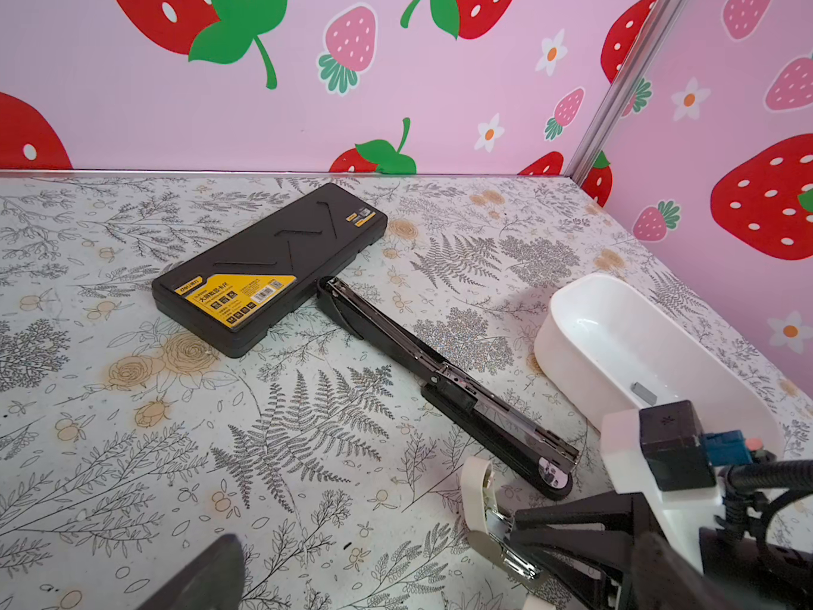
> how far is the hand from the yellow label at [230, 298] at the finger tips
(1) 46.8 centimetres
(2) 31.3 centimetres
2
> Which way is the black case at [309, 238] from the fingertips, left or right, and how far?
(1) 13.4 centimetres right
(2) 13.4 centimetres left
2
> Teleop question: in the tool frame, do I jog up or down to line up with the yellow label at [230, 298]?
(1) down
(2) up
1
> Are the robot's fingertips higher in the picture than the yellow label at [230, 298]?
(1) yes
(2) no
2
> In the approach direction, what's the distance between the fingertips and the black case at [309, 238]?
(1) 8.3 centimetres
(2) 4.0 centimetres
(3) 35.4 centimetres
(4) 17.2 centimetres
3
